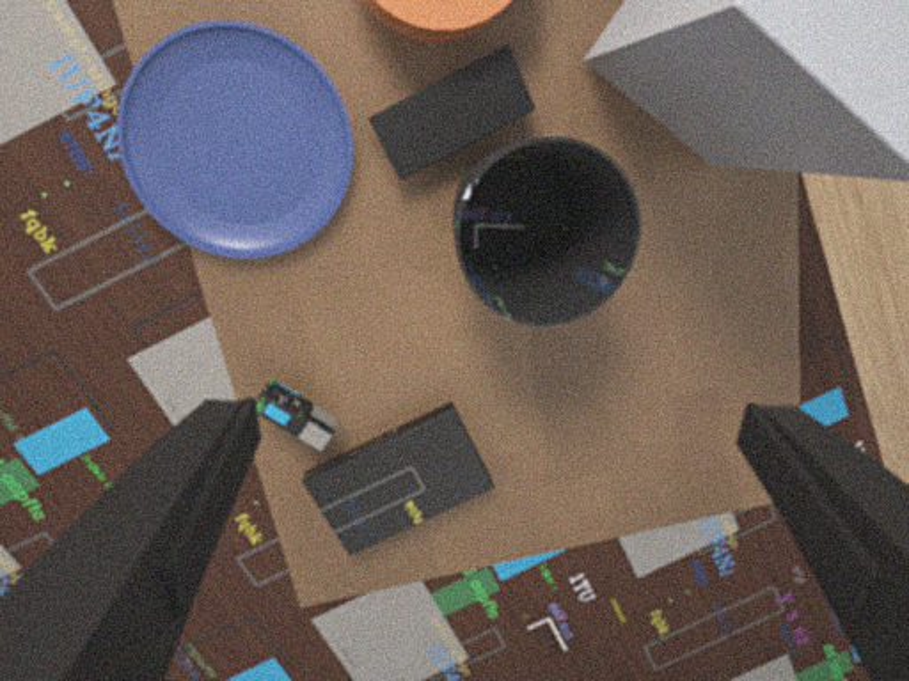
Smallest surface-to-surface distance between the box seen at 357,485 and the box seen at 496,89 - 15 centimeters
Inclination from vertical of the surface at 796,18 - 90 deg
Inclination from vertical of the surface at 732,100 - 0 deg
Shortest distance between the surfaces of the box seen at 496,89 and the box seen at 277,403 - 16 centimeters
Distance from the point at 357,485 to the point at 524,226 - 21 centimeters
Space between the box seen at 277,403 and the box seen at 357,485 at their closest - 2 centimeters
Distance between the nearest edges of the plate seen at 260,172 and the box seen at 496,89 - 1 centimeter
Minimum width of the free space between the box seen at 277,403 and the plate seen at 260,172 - 8 centimeters
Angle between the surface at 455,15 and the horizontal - 0 deg
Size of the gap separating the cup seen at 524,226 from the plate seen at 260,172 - 6 centimeters
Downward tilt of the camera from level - 71 deg
